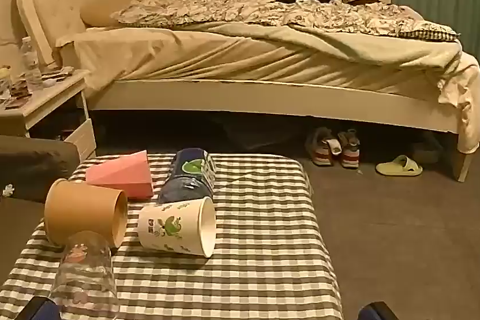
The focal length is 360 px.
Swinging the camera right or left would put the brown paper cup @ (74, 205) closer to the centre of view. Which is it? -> Left
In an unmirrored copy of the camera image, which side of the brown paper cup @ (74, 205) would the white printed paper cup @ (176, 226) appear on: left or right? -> Right
